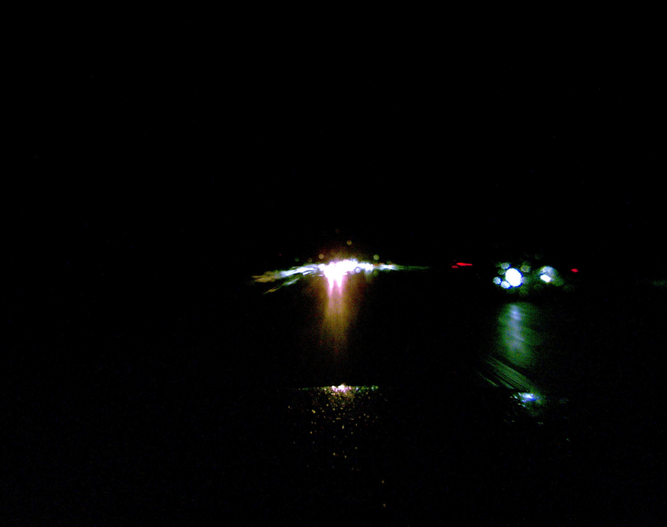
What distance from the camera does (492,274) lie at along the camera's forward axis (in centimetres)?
1137

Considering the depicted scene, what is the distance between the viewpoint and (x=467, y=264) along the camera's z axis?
13.1 metres

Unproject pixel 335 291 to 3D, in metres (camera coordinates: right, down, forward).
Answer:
(0.05, 1.55, 14.10)

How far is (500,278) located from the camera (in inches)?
435

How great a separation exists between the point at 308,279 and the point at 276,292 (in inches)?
461

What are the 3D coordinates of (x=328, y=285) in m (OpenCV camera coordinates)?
(-0.51, 1.52, 18.11)

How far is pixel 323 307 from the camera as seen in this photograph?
911 centimetres

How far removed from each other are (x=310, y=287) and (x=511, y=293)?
11445 mm

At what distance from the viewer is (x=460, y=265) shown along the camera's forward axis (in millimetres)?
13102

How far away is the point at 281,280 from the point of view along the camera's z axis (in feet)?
78.4

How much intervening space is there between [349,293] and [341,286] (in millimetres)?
4092

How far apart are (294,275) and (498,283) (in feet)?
83.4

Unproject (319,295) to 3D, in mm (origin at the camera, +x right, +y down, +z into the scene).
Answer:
(-819, 1559, 12428)

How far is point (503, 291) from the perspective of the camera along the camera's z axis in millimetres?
11266

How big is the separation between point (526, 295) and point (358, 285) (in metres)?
9.76

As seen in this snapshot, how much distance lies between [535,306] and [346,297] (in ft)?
23.3

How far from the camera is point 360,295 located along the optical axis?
39.0 feet

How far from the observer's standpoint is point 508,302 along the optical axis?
8.74m
